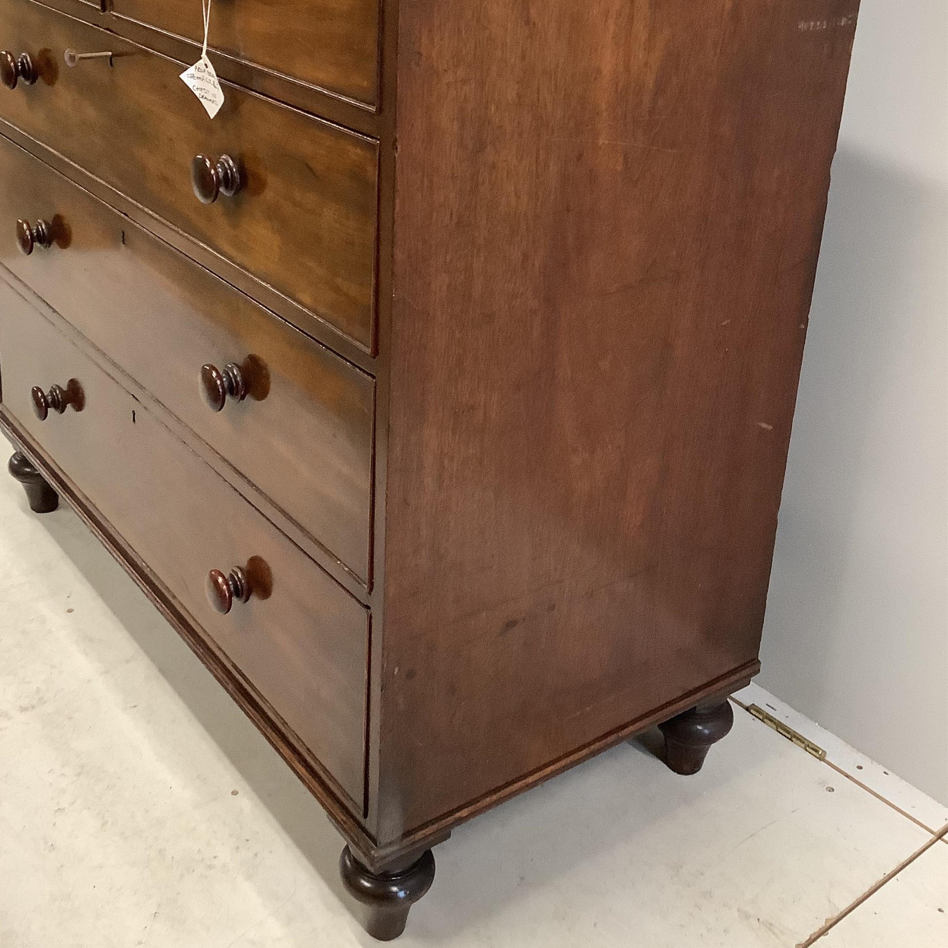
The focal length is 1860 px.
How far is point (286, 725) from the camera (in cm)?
192.8
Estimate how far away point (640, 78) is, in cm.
167.0
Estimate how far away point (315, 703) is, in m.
1.854
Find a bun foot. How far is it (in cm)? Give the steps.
Pixel: (386, 892)
Edge pixels: (350, 894), (430, 884)
Apparent span = √((430 − 350)² + (894 − 884)²) = 81 px
Physical span ≈ 8.0 cm
Depth = focal length × physical span ÷ apparent span = 1860 × 8.0 ÷ 81 = 183.7 cm
